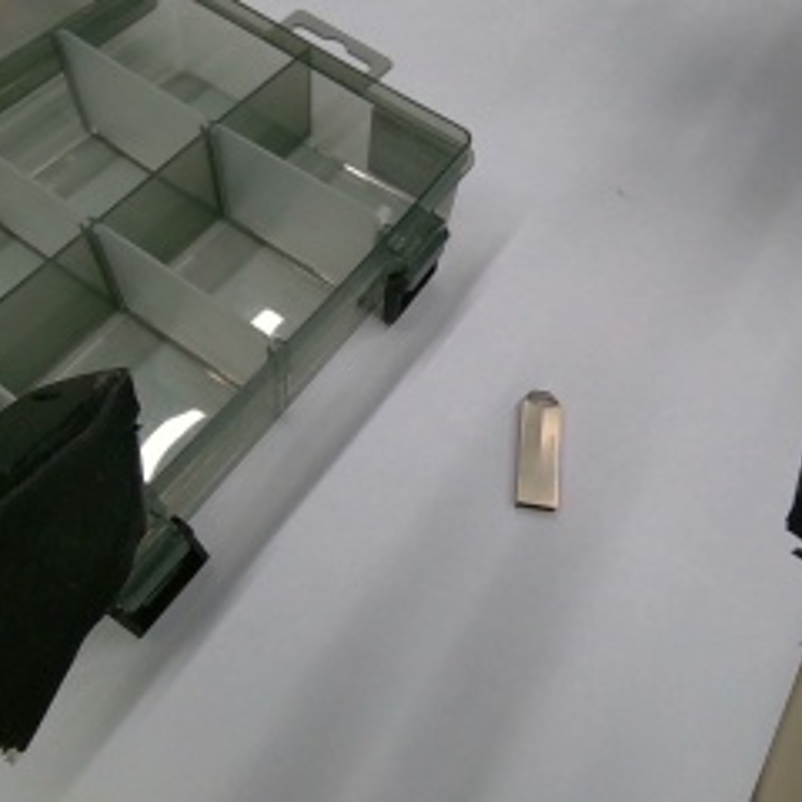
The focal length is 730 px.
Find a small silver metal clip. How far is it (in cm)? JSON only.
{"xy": [539, 412], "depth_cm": 23.1}
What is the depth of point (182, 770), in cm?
17.5
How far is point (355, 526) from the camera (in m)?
0.208
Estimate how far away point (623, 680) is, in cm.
19.9
